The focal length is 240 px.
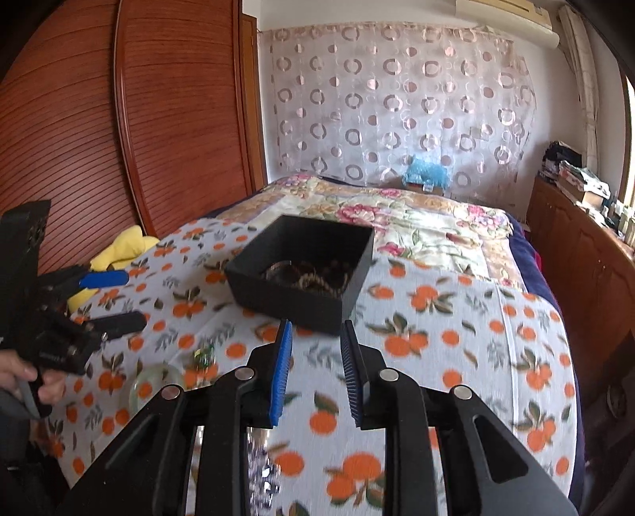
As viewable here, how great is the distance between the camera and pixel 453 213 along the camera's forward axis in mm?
1098

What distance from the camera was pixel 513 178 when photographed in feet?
4.53

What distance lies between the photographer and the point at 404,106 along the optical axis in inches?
60.06

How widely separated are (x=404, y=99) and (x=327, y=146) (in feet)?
2.62

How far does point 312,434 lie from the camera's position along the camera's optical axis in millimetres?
155

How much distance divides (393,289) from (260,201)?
1.02 meters

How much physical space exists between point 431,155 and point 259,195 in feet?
4.65

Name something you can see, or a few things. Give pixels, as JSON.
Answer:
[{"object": "reddish wooden slatted wardrobe", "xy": [119, 119]}]

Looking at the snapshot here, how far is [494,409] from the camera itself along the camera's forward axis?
14.5 centimetres

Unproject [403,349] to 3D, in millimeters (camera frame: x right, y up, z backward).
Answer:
(82, -78, -212)

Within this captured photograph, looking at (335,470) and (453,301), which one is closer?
(335,470)

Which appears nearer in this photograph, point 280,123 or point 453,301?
point 453,301

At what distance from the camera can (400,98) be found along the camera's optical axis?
1.49 metres

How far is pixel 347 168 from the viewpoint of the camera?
2019 millimetres

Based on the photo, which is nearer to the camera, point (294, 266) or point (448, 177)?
point (294, 266)

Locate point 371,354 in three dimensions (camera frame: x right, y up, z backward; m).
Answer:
(0.023, -0.036, -0.096)

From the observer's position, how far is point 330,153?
1992mm

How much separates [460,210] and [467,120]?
941 mm
